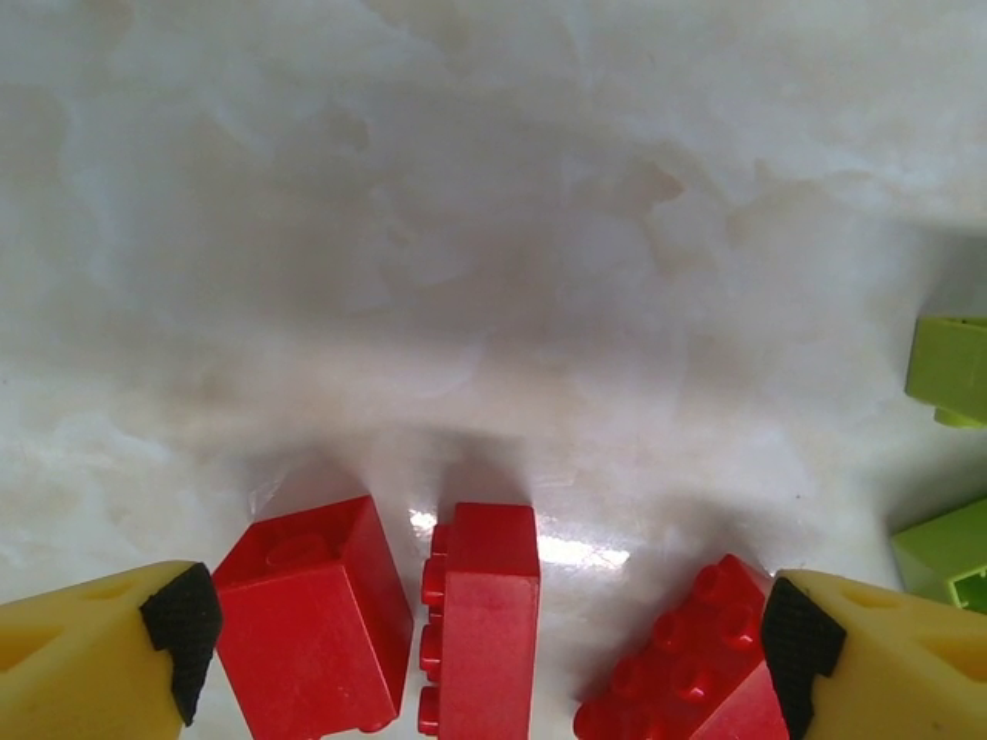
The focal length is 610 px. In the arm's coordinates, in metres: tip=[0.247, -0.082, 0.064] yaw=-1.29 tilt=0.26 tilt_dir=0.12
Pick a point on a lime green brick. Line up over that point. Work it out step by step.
Lime green brick: pixel (947, 369)
Going straight down, the gripper lands at: (478, 472)
Offset right in the image ≈ 0.102 m
Offset up in the image ≈ 0.028 m
Image right, in the arm's axes = (cos(yaw), sin(yaw)) = (cos(-1.29), sin(-1.29)) = (0.277, -0.961)
Image up, in the arm's axes = (-sin(yaw), cos(yaw)) = (0.961, 0.277)
Move = offset right × image right + offset up × image up = 0.102 × (0.277, -0.961) + 0.028 × (0.961, 0.277) = (0.055, -0.090) m
Target = tip + move = (0.247, -0.082) + (0.055, -0.090) = (0.302, -0.172) m
Distance to move = √(0.055² + (-0.090)²) = 0.105 m
Already lined up (within 0.02 m)? 0.105 ≥ 0.02, so no
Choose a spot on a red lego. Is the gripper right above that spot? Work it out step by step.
Red lego: pixel (481, 581)
Going straight down, the gripper lands at: (478, 472)
Offset right in the image ≈ 0.000 m
Offset up in the image ≈ -0.011 m
Image right, in the arm's axes = (cos(yaw), sin(yaw)) = (cos(-1.29), sin(-1.29)) = (0.277, -0.961)
Image up, in the arm's axes = (-sin(yaw), cos(yaw)) = (0.961, 0.277)
Move = offset right × image right + offset up × image up = 0.000 × (0.277, -0.961) + (-0.011) × (0.961, 0.277) = (-0.011, -0.003) m
Target = tip + move = (0.247, -0.082) + (-0.011, -0.003) = (0.236, -0.085) m
Distance to move = √((-0.011)² + (-0.003)²) = 0.011 m
Lined up (within 0.02 m)? 0.011 < 0.02, so yes
